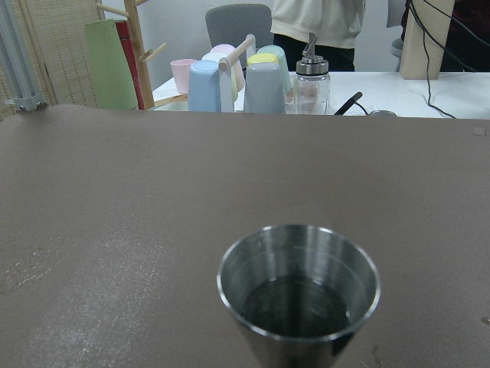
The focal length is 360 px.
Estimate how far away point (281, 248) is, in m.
0.127
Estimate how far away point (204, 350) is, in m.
0.214
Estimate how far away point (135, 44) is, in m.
0.775
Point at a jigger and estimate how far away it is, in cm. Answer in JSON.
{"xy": [298, 287], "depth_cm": 12.9}
